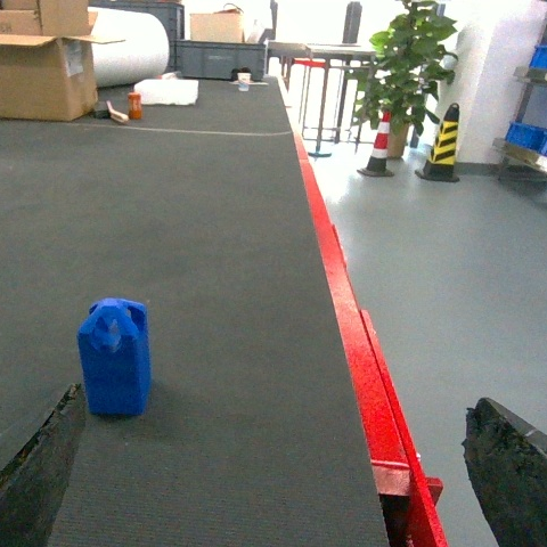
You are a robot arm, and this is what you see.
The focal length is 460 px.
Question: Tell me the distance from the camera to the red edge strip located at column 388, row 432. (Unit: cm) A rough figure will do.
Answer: 37cm

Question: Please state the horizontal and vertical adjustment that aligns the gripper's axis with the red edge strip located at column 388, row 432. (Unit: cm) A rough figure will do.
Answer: 12cm to the right and 22cm down

